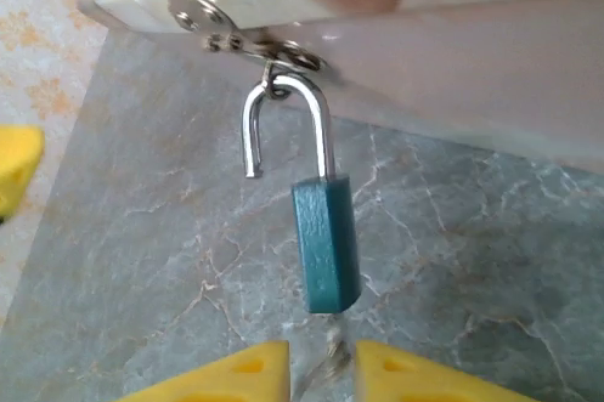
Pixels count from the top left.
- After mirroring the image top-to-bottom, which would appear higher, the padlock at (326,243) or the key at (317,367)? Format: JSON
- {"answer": "the key"}
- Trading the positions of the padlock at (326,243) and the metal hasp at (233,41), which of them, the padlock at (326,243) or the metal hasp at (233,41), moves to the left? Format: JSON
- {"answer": "the padlock"}
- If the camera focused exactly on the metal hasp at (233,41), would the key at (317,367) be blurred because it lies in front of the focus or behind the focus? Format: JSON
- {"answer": "behind the focus"}
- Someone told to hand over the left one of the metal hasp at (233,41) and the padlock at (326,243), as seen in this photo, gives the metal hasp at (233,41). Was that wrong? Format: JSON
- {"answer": "no"}
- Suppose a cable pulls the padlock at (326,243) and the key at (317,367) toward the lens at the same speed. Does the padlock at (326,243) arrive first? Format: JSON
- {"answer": "yes"}
